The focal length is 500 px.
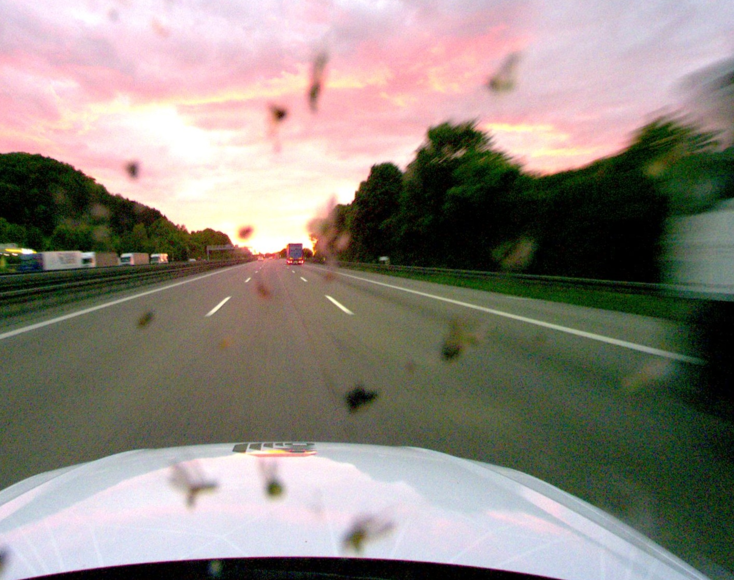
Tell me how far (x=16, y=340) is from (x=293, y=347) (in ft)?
17.8

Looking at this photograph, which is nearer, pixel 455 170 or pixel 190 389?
pixel 190 389

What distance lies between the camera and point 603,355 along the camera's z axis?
859 centimetres

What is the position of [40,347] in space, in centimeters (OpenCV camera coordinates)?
(-568, 103, 793)

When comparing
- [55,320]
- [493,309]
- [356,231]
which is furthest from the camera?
[356,231]

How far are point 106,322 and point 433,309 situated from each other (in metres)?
8.83

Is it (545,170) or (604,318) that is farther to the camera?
(545,170)

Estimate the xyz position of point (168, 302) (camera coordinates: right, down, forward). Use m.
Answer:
(-6.81, 0.46, 16.34)

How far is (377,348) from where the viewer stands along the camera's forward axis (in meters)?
8.63

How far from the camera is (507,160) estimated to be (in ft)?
119

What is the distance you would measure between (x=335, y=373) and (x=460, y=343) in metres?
3.29

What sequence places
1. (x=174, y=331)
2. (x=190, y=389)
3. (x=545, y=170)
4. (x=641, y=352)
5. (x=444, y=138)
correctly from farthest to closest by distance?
1. (x=444, y=138)
2. (x=545, y=170)
3. (x=174, y=331)
4. (x=641, y=352)
5. (x=190, y=389)

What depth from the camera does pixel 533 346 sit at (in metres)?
9.07

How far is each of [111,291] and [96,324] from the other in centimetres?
1195

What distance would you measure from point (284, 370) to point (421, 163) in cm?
3891

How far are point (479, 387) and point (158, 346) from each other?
213 inches

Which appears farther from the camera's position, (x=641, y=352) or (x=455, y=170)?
(x=455, y=170)

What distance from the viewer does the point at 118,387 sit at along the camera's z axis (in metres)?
5.63

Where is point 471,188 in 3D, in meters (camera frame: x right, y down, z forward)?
(6.57, -6.70, 34.69)

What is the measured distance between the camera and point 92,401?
5075 mm

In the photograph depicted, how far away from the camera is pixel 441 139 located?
135 ft

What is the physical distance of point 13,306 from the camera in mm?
12408

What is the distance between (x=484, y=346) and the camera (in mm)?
9135
